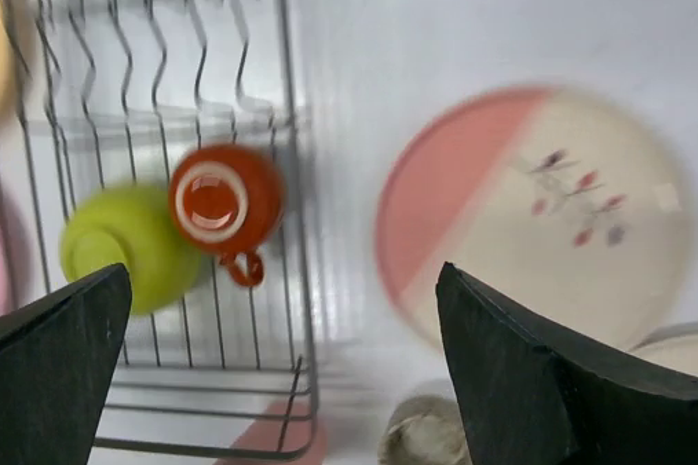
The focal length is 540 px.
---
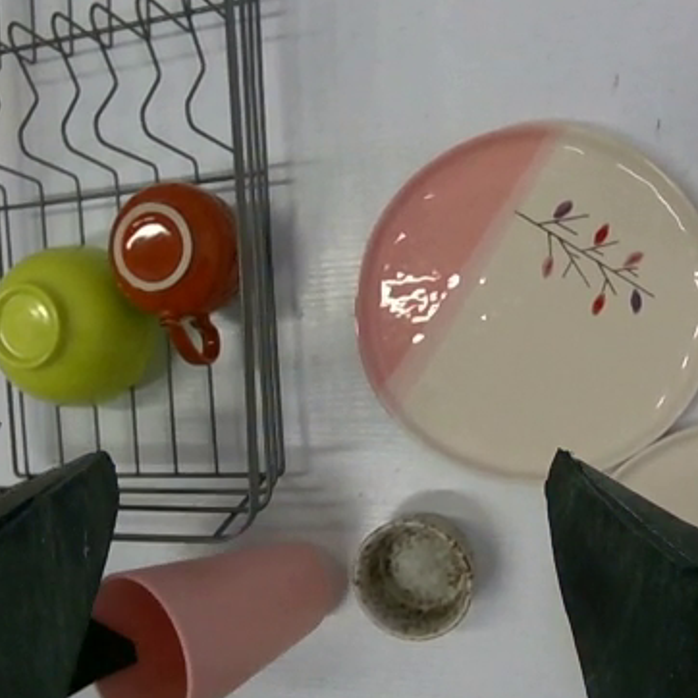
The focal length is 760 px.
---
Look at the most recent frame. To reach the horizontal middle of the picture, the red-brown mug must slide right.
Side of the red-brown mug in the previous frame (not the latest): left.
